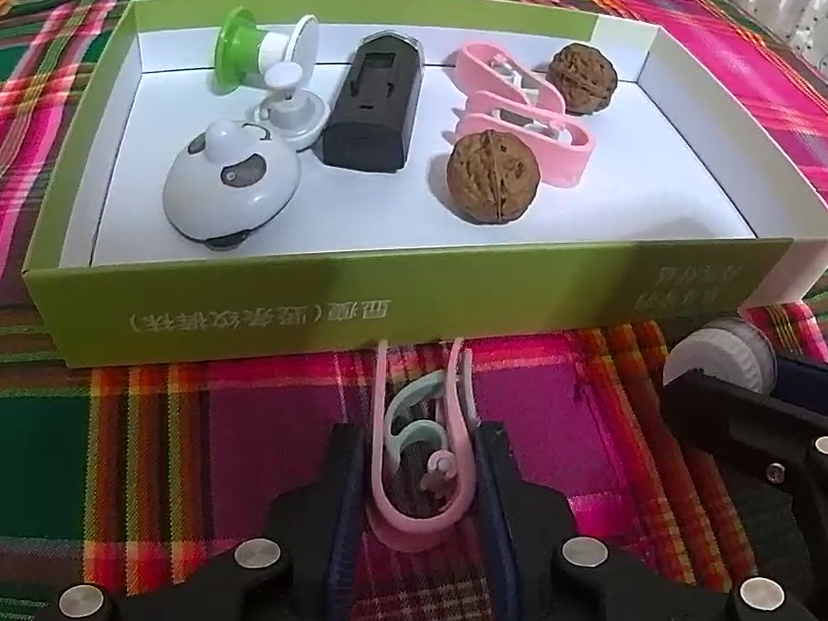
> If the pink clip's image x-coordinate (increasing rightward) were mistakenly reported using the glossy white panda-shaped gadget's, would the value be too small or too large?
Too small.
> If the camera were centred on the pink clip and should pan to centre the glossy white panda-shaped gadget, which pan direction would be an error, right or left?
Right.
